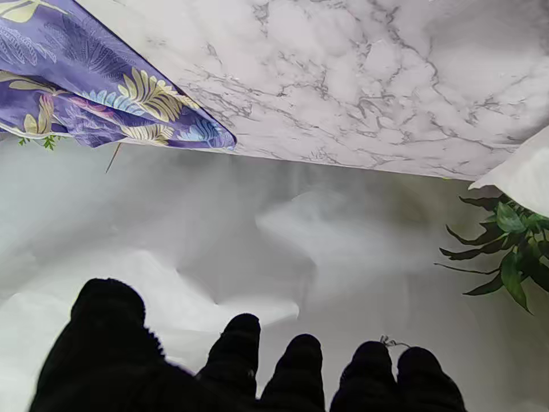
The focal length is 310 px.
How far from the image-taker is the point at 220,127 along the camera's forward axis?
0.396m

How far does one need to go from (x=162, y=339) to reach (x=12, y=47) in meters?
0.705

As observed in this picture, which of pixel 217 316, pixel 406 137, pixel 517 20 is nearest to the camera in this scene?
pixel 517 20

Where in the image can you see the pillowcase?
[58,92]

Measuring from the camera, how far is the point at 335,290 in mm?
755

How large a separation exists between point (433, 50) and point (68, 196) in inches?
33.88

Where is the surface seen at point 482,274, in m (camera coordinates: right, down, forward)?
(0.463, 0.153, 0.671)

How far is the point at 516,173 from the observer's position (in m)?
0.227

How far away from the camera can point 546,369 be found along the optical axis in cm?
57.4

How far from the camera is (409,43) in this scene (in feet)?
0.607

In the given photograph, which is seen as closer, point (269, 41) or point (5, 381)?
point (269, 41)

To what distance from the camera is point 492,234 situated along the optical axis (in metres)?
0.678

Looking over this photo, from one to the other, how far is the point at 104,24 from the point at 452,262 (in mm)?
754

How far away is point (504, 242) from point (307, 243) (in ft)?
1.440

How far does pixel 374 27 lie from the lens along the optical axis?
177 millimetres

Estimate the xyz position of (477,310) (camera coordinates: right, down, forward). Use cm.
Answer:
(44.0, 22.5, 64.9)

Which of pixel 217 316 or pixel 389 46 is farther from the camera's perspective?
pixel 217 316

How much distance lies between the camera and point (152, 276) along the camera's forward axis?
29.35 inches
